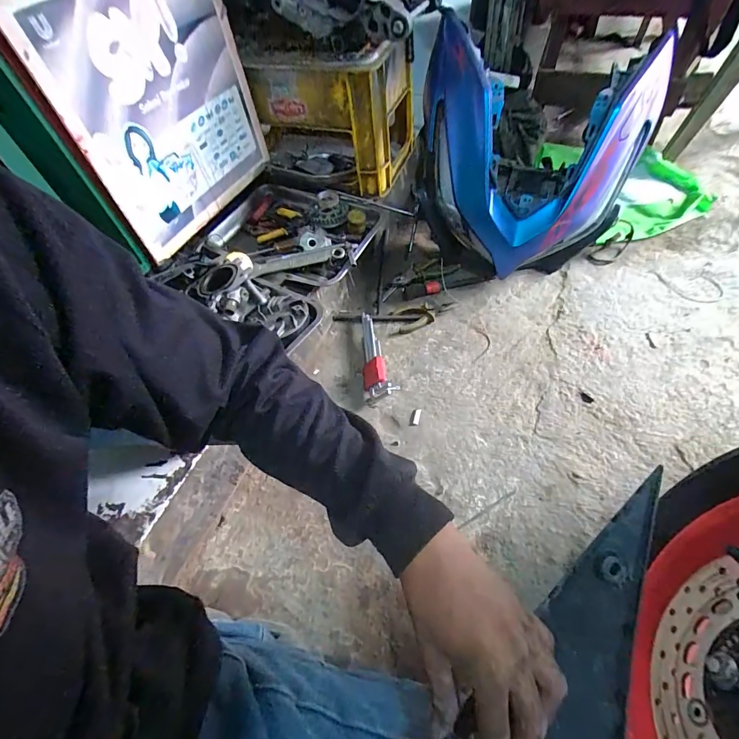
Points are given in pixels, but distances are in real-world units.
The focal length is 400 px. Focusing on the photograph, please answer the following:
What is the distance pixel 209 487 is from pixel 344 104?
766 mm

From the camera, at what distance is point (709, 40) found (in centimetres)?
92.3

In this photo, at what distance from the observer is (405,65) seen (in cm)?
83.2

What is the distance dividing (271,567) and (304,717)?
319mm

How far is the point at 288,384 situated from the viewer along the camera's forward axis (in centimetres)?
34.9

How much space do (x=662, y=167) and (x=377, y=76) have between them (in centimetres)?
82.0

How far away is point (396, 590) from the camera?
0.594 metres

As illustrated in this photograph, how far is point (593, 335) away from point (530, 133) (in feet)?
1.891

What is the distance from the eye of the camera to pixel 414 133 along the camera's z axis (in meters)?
1.135

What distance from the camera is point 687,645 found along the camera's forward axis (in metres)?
0.368

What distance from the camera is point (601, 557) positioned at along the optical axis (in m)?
0.308

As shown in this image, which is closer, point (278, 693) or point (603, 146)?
point (278, 693)

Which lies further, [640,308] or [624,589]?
[640,308]

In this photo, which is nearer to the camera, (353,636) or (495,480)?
(353,636)

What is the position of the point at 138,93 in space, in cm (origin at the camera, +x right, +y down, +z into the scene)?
(-35.7, -42.7, 61.8)

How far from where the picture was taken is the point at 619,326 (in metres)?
0.821

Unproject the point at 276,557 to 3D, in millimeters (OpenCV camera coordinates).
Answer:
(-145, 293, 624)

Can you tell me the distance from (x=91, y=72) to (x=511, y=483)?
87.4cm

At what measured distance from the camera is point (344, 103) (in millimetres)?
797

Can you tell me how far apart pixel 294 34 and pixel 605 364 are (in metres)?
0.874

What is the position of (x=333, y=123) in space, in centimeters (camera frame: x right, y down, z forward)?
(-7.4, -51.3, 82.9)

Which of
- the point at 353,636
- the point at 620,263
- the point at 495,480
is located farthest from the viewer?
the point at 620,263

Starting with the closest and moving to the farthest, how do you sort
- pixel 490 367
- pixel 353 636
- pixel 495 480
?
pixel 353 636
pixel 495 480
pixel 490 367
